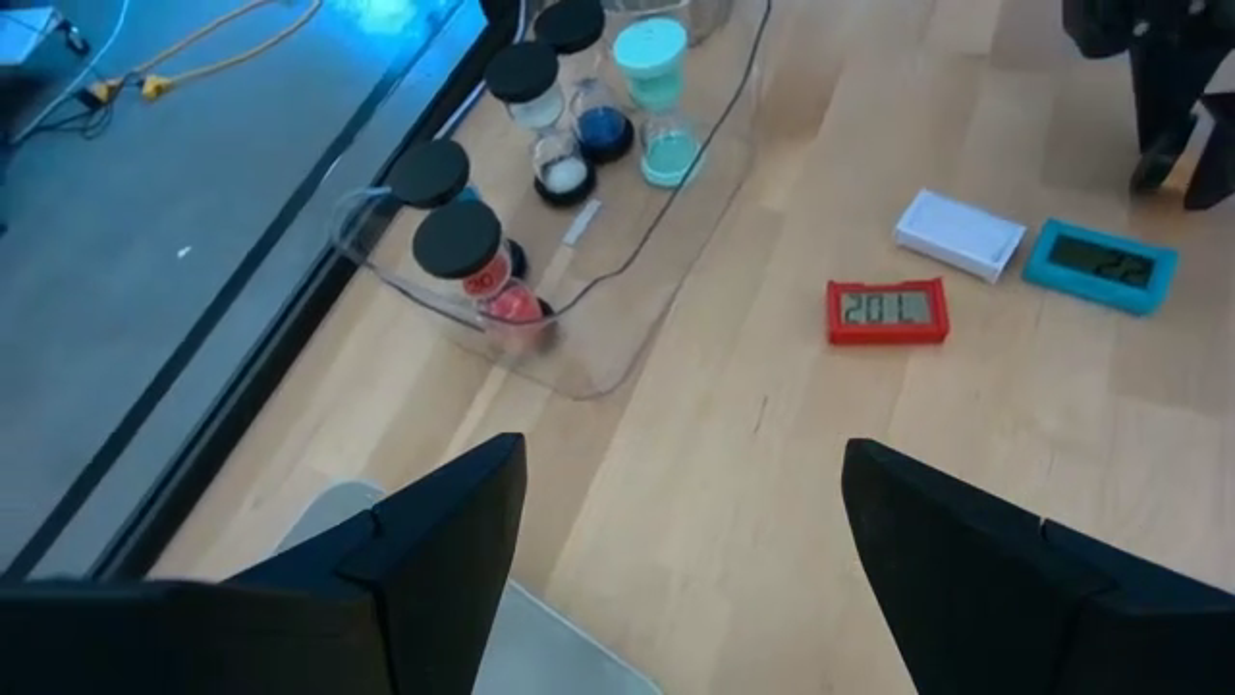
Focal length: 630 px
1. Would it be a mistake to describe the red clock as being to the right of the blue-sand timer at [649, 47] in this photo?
no
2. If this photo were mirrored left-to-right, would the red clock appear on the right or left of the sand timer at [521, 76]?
left
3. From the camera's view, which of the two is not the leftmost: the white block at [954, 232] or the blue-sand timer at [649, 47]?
the white block
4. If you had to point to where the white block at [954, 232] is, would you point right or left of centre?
right
